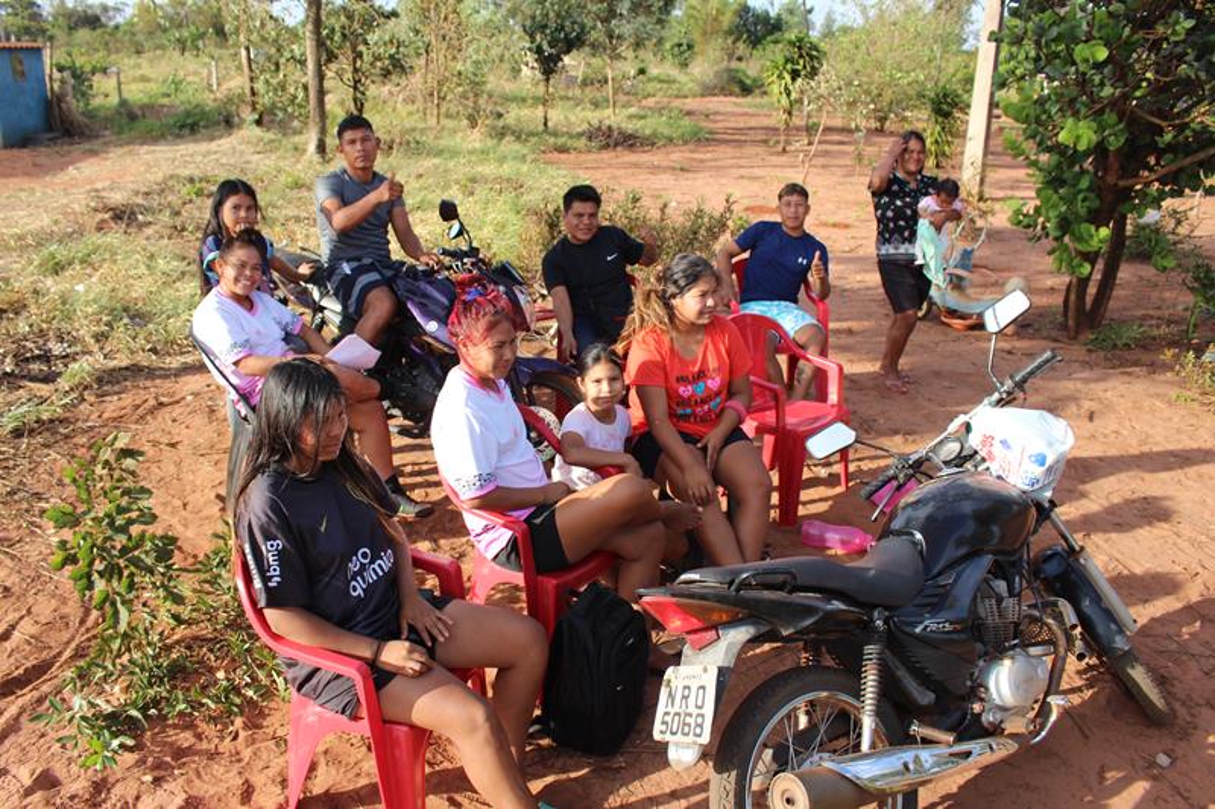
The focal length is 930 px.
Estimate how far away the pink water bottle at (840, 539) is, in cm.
432.4
